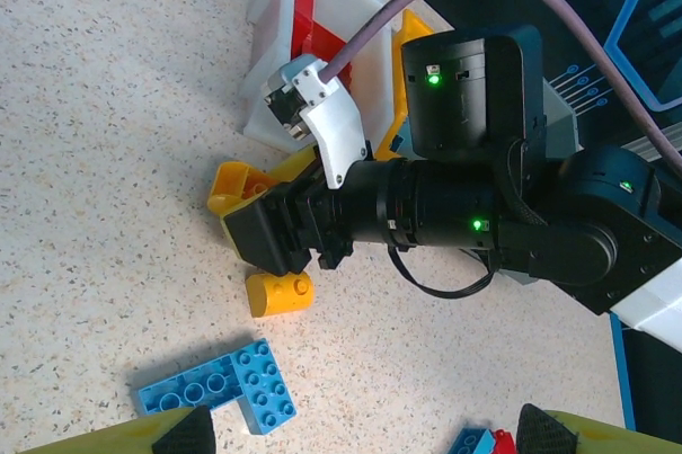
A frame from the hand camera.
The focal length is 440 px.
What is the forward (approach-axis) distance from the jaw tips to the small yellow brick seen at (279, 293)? The small yellow brick seen at (279, 293): 22.4 cm.
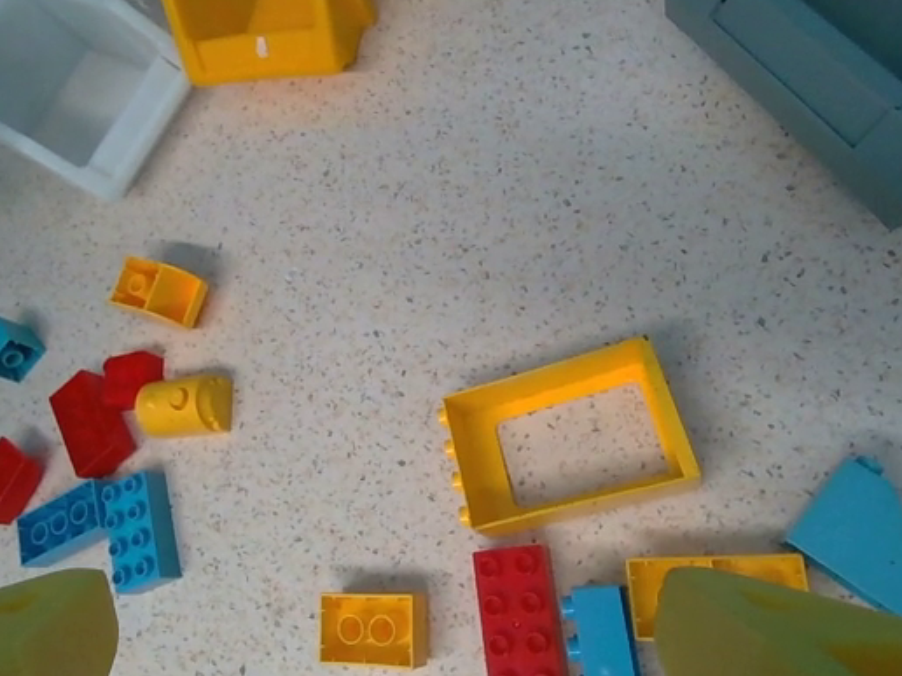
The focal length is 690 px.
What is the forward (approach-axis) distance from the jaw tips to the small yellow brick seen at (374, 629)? The small yellow brick seen at (374, 629): 15.7 cm.
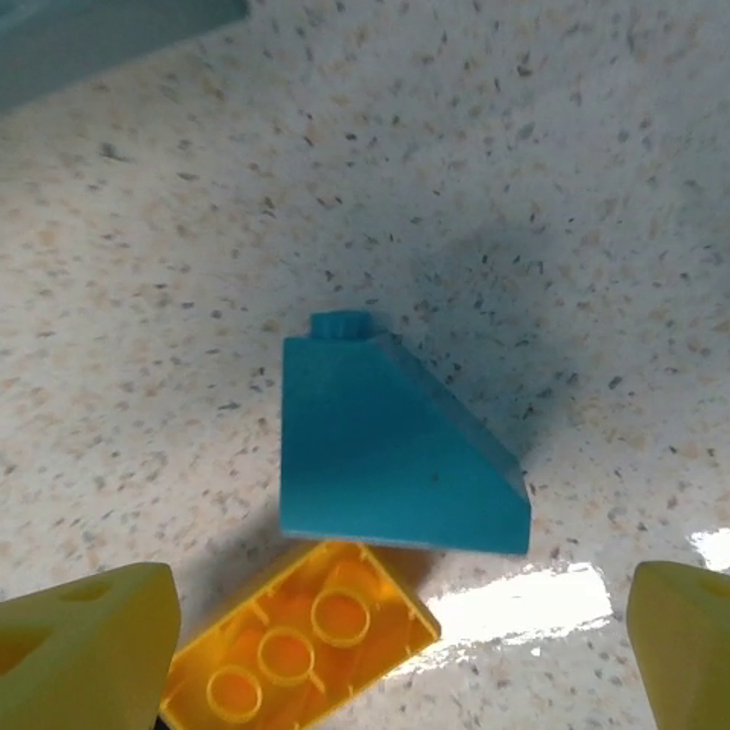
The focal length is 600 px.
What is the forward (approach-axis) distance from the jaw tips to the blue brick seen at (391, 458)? The blue brick seen at (391, 458): 2.4 cm.
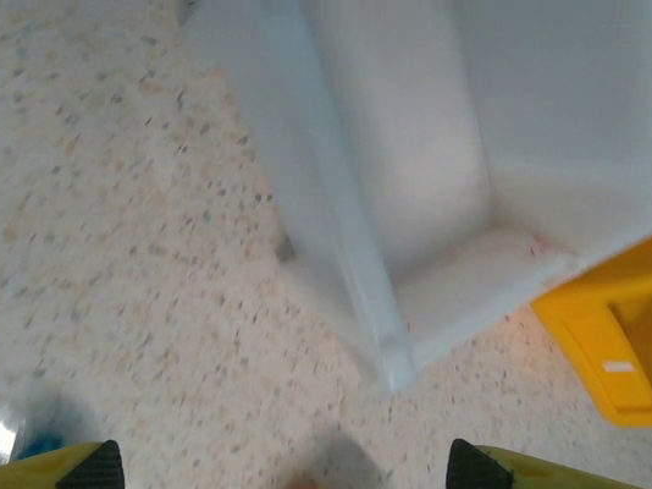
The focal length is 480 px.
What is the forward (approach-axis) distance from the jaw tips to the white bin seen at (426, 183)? The white bin seen at (426, 183): 14.5 cm.
